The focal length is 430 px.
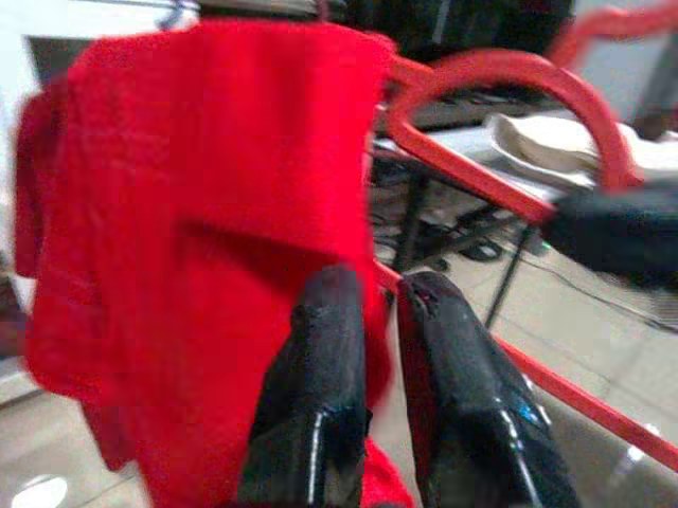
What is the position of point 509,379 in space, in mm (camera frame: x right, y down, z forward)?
(24, 18, 62)

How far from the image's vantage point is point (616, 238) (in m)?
0.11

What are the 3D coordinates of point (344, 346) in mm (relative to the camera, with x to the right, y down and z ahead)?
(0, 14, 67)

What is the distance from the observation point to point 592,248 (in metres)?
0.12

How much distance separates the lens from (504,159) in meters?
0.64

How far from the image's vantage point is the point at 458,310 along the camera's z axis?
7.5 centimetres

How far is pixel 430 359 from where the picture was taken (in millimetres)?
66

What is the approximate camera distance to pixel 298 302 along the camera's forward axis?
0.08 metres

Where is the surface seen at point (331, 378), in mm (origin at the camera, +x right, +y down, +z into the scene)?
(-2, 18, 62)

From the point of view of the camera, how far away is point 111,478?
0.82 meters

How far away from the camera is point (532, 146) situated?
2.073ft

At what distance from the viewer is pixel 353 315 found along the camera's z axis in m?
0.07
